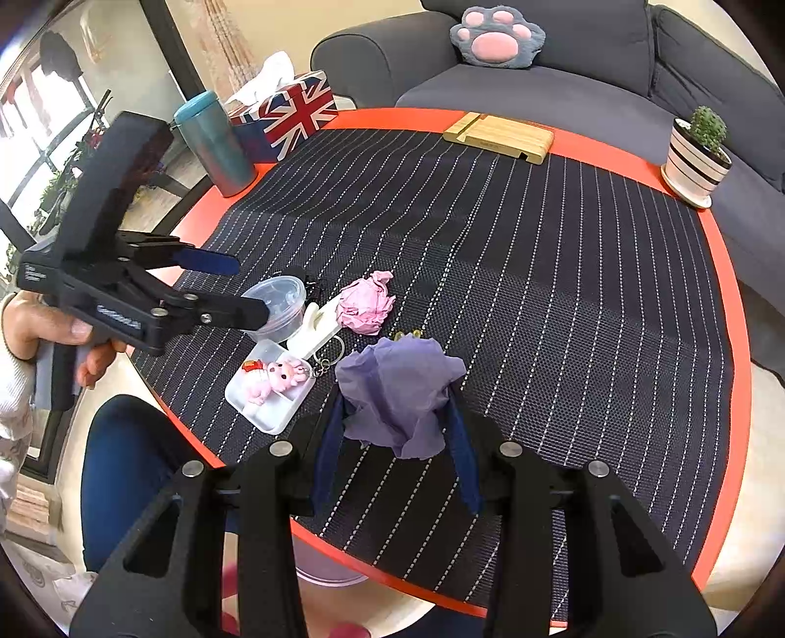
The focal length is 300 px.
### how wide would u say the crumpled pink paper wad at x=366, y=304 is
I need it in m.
0.04 m.

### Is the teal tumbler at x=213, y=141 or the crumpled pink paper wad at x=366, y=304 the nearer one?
The crumpled pink paper wad.

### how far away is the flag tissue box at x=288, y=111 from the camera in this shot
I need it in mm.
353 mm.

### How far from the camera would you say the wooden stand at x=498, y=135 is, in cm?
30 cm.

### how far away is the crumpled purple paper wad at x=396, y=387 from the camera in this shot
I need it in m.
0.11 m.

